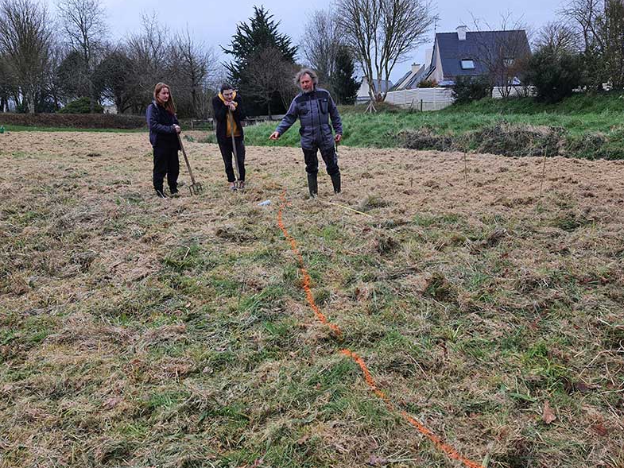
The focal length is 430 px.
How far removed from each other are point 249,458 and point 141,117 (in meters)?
33.0

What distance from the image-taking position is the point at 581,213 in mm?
4039

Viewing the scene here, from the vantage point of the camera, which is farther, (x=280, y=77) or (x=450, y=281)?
(x=280, y=77)

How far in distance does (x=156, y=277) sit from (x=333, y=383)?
1.84 meters

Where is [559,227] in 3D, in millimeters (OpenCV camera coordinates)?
(2267, -58, 3923)

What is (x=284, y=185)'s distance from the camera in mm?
6773

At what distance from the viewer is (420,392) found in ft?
6.74

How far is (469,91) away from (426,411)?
71.8 feet

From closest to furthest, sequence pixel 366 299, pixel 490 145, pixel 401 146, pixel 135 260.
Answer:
1. pixel 366 299
2. pixel 135 260
3. pixel 490 145
4. pixel 401 146

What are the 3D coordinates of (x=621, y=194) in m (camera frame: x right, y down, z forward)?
(3.37, -0.43, 4.67)

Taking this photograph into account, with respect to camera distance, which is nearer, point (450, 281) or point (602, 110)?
point (450, 281)

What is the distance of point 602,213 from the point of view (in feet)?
13.2

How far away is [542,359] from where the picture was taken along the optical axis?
2.24 metres

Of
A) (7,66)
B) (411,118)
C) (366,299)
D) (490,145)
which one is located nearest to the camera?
(366,299)

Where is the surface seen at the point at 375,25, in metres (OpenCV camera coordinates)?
(4.02, -13.19, 27.13)

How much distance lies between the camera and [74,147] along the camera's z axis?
41.8 feet

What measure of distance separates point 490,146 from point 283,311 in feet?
30.0

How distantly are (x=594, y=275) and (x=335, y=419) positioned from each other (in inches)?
87.3

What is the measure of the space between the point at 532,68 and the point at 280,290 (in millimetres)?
18025

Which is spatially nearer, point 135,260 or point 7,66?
point 135,260

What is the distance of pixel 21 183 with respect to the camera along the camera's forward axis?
632cm

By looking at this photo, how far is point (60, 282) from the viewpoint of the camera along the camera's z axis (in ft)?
11.0

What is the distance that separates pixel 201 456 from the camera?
1711 mm
